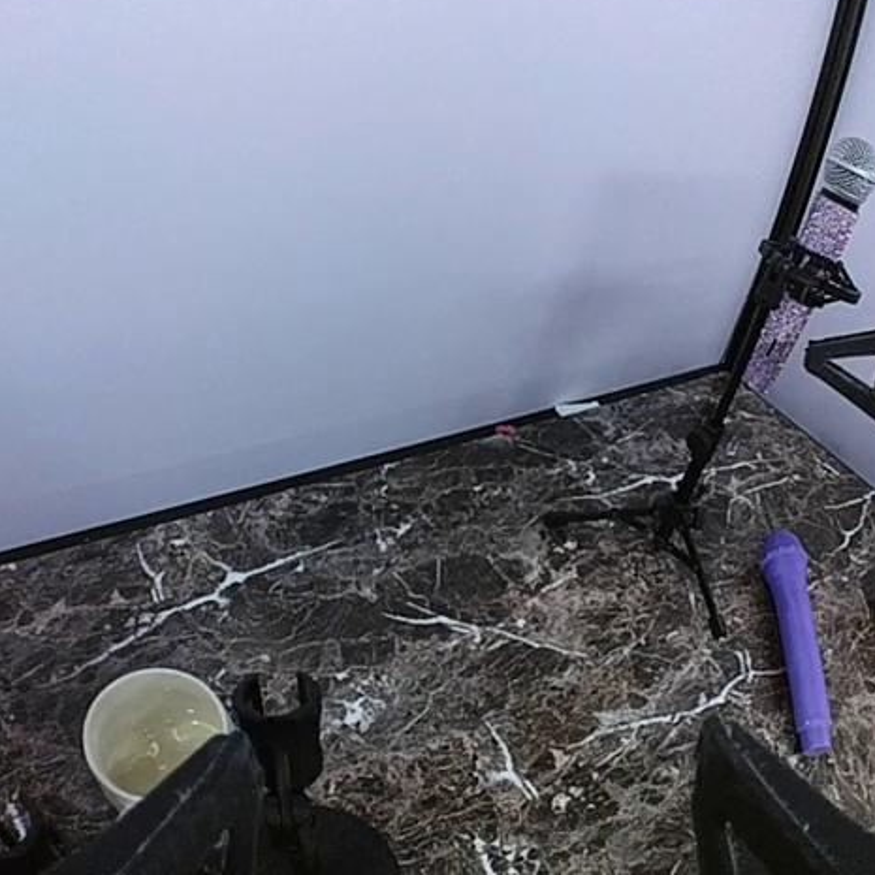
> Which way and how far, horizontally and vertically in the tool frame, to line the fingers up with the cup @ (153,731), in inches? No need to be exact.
Go 8 inches left and 9 inches down.
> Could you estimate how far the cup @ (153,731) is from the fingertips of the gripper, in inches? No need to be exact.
14 inches away.
